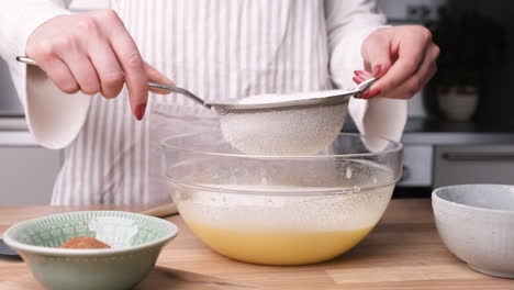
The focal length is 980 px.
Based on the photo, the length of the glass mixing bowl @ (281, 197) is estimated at 22 cm.
